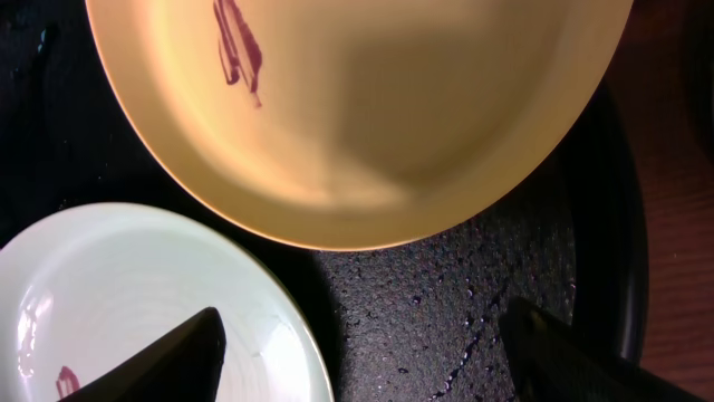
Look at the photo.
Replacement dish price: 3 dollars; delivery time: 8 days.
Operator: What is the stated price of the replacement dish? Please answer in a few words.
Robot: 3 dollars
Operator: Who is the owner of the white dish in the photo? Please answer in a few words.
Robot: The photo cannot show that.
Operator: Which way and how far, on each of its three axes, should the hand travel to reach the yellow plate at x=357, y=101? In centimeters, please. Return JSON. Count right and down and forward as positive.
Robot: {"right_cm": 0.1, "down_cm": -4.7, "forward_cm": 7.4}
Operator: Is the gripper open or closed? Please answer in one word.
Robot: Open
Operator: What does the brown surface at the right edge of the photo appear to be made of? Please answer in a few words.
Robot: It appears to be wood.
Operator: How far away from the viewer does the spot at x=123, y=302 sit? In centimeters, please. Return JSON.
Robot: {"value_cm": 17.5}
